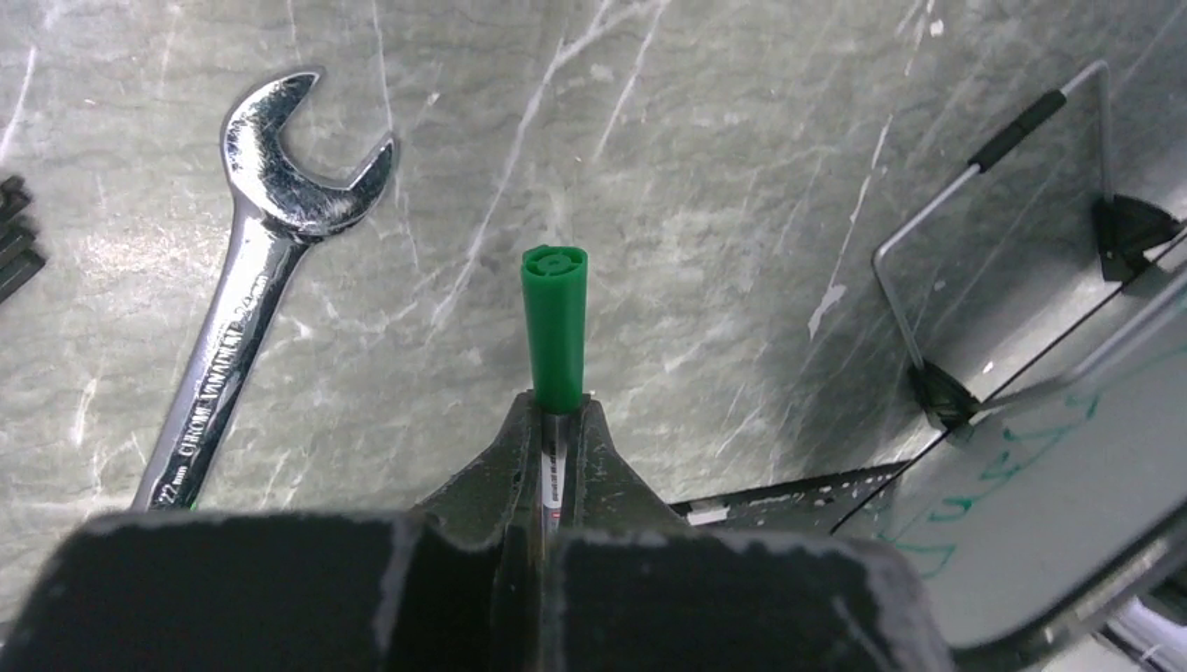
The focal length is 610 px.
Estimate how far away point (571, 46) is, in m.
0.204
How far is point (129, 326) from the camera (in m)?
0.193
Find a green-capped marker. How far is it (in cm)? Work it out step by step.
Location: (555, 272)
Edge pixels: (528, 330), (583, 330)
Size in the image = 583 - 528 = 55 px
Physical size ≈ 1.0 cm
Depth = focal length × physical size / size in the image = 610 × 1.0 / 55 = 11.1 cm
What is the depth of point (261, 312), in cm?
20.4
